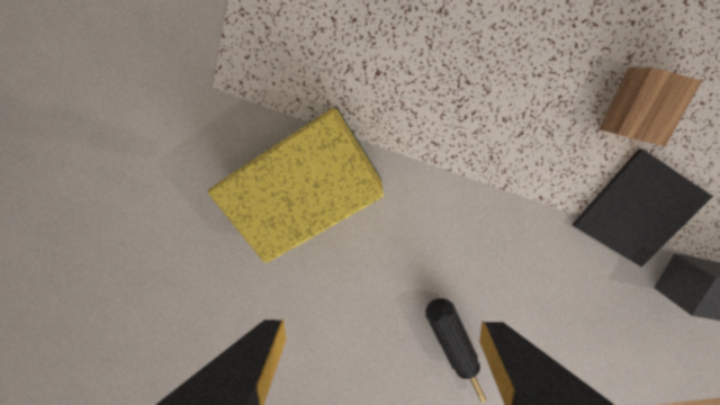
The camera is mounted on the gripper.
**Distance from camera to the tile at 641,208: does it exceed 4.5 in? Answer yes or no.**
yes

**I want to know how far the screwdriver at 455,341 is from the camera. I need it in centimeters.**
Roughly 25 cm.

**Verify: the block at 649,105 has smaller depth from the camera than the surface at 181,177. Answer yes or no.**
yes

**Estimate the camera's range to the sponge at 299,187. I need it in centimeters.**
20 cm or so.

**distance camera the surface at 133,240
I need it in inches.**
Somewhere near 10 in.

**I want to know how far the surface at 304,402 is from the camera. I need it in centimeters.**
Roughly 31 cm.

